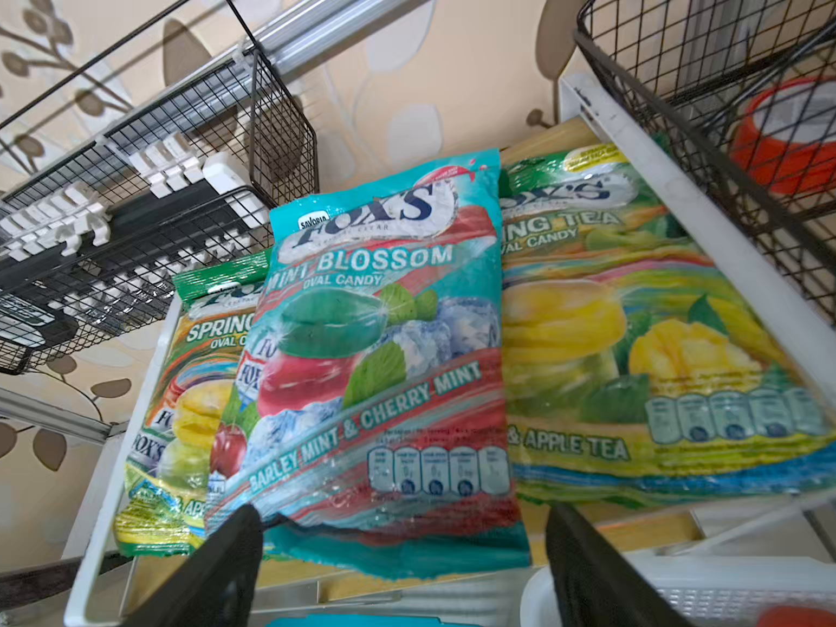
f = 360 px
Input: If this image were split down the middle into two tiles, which tile would hold the yellow fruit at (x=690, y=360), right or left?
Output: right
Input: Which border of the frame, left or right, lies nearest the yellow fruit at (x=690, y=360)?
Output: right
